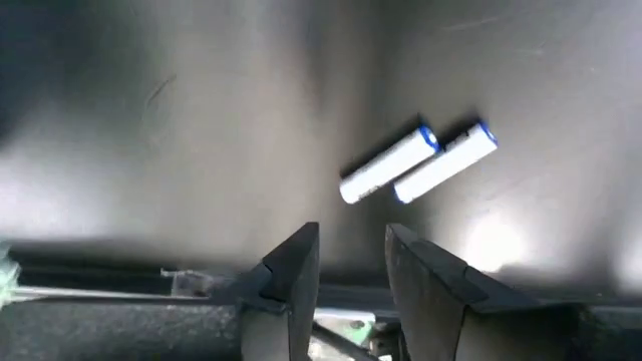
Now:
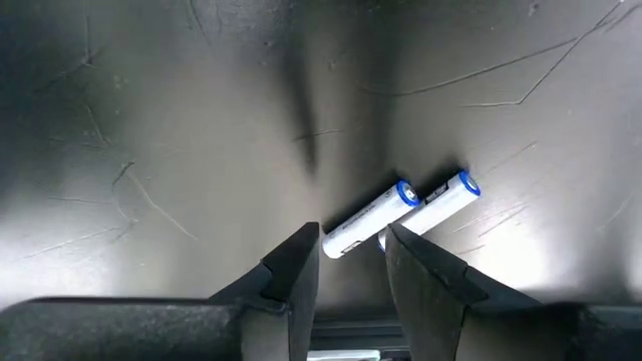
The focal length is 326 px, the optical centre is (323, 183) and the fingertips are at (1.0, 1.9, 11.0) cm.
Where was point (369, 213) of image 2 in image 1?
[389, 156]
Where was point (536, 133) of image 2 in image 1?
[556, 89]
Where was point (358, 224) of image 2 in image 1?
[377, 167]
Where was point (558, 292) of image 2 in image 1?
[545, 276]
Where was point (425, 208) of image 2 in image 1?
[443, 155]
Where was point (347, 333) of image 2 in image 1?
[345, 295]
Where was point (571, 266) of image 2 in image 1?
[561, 248]
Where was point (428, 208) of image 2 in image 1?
[446, 156]
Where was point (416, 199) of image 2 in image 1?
[437, 144]
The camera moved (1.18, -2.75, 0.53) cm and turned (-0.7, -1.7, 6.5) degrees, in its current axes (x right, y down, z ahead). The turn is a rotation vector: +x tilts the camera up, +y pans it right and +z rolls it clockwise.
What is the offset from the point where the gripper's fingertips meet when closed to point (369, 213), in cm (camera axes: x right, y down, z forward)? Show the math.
In image 1: (389, 156)
Lens distortion: small
Without the rotation = (389, 156) rotated by (0.7, 1.7, -6.5) degrees = (395, 144)
Shift in y = 144 - 213 = -69 px
Pixels from centre = 144 - 183 = -39 px
Depth = (focal length * move down - pixels from centre * move ahead) / shift = (326 * (-2.75) - (-39) * 0.53) / (-69) = (-896.5 - (-20.67)) / (-69) = -875.83 / (-69) = 12.7 cm
Right of the camera = (x - centre x) * depth / focal length = (369 - 323) * 12.7 / 326 = 1.8 cm
Down from the camera = (y - centre y) * depth / focal length = (213 - 183) * 12.7 / 326 = 1.2 cm
Offset = (right, down, depth) - fingertips = (1.8, 1.2, 12.7) - (1.0, 1.9, 11.0) = (0.8, -0.7, 1.7) cm
If I closed now, would that point be between the fingertips? no
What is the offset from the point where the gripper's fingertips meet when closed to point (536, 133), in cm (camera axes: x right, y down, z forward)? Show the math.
In image 1: (556, 89)
Lens distortion: small
Without the rotation = (556, 89) rotated by (0.7, 1.7, -6.5) degrees = (559, 56)
Shift in y = 56 - 133 = -77 px
Pixels from centre = 56 - 183 = -127 px
Depth = (focal length * move down - pixels from centre * move ahead) / shift = (326 * (-2.75) - (-127) * 0.53) / (-77) = (-896.5 - (-67.31)) / (-77) = -829.19 / (-77) = 10.8 cm
Right of the camera = (x - centre x) * depth / focal length = (536 - 323) * 10.8 / 326 = 7.1 cm
Down from the camera = (y - centre y) * depth / focal length = (133 - 183) * 10.8 / 326 = -1.7 cm
Offset = (right, down, depth) - fingertips = (7.1, -1.7, 10.8) - (1.0, 1.9, 11.0) = (6.1, -3.6, -0.2) cm
If I closed now, would that point be between the fingertips? no
